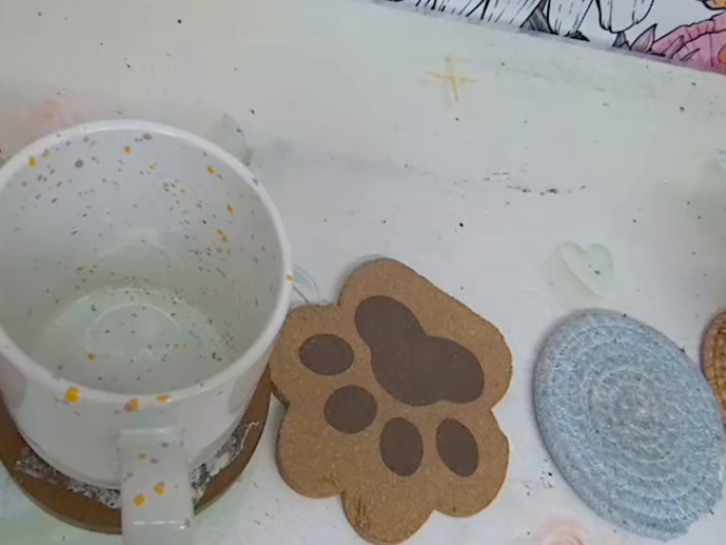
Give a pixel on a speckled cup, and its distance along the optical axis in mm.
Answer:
[131,289], 286 mm

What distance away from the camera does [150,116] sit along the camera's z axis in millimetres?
362

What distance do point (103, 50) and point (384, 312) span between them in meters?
0.196

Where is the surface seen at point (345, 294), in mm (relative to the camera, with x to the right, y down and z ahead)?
(-9, 11, 338)

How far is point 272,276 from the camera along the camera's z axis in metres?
0.222

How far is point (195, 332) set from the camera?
288mm

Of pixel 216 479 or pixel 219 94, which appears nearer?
pixel 216 479

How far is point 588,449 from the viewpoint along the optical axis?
333mm

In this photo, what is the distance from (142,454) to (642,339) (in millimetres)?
283

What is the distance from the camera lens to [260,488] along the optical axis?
11.20 inches

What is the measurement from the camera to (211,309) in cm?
28.3

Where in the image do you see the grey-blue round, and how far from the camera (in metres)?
(629, 421), 0.348 metres

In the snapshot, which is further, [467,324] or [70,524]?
[467,324]

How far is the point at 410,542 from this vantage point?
0.291 meters

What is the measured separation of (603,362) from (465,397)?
3.28 inches

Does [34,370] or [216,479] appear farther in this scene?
[216,479]

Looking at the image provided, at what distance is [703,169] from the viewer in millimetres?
474

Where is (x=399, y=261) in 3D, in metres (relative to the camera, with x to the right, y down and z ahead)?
(0.018, -0.004, 0.364)

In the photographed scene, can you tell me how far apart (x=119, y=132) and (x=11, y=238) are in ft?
0.145
